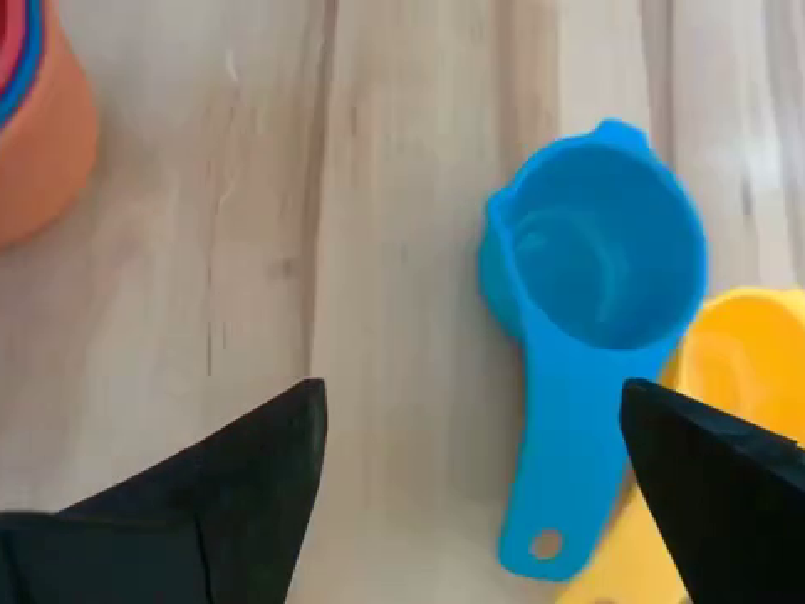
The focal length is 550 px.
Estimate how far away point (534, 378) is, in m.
0.155
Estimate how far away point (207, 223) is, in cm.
17.8
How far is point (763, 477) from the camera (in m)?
0.068
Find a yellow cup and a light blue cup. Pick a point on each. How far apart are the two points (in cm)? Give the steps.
Yellow cup: at (753, 366), depth ≈ 20.4 cm
Light blue cup: at (592, 252), depth ≈ 20.0 cm
Difference in the image plane ≈ 7.5 cm
Depth difference = 20.4 − 20.0 = 0.4 cm
Straight-line distance = √(difference in the image plane² + depth difference²) = √(7.5² + 0.4²) = 7.5 cm
